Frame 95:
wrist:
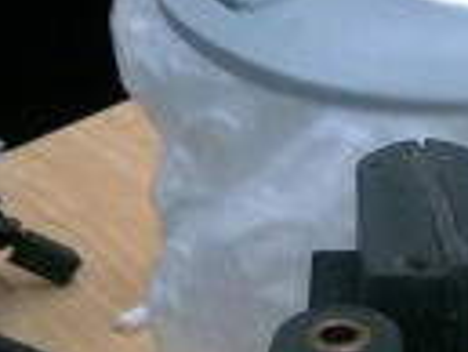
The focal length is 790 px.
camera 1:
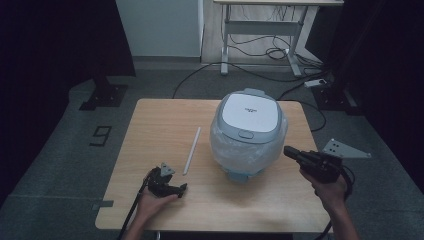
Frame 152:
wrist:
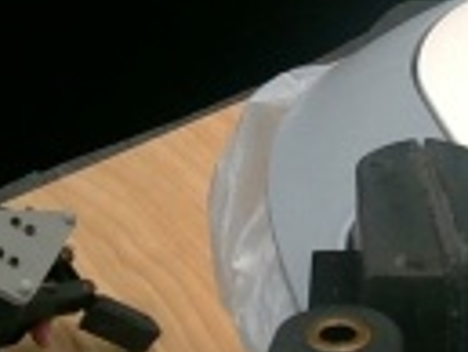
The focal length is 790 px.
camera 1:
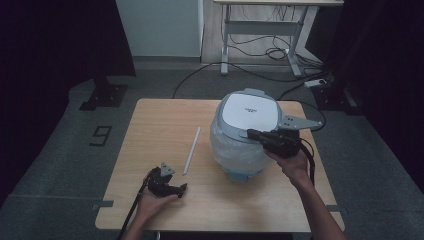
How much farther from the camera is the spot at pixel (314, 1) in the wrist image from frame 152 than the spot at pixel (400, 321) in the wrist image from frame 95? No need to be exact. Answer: 131 centimetres.
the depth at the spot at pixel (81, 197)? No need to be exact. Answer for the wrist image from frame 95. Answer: 61 centimetres.
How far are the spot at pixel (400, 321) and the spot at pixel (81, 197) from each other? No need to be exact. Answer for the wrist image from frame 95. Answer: 55 centimetres.
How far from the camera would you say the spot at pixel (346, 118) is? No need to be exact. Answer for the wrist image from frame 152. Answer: 16 centimetres.
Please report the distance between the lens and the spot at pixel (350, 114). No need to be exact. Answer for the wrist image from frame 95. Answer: 15 centimetres.
